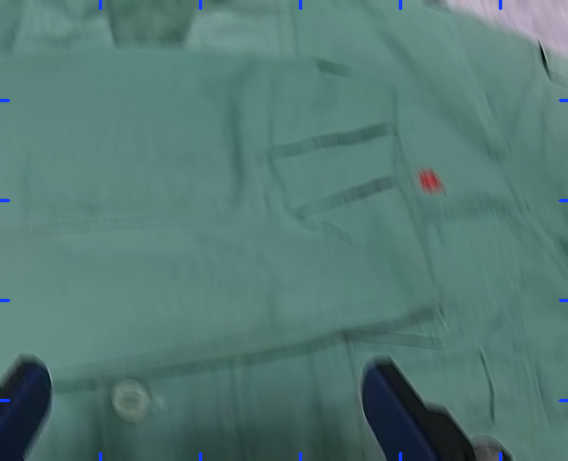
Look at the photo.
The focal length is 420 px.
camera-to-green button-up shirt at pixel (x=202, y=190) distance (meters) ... 0.20
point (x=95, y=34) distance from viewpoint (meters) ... 0.21
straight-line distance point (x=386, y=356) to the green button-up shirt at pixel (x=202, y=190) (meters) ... 0.12
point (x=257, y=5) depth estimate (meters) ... 0.23
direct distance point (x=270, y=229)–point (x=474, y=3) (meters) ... 0.27
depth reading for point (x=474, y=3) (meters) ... 0.29
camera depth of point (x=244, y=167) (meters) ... 0.20
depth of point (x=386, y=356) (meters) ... 0.19
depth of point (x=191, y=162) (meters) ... 0.20
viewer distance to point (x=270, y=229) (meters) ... 0.20
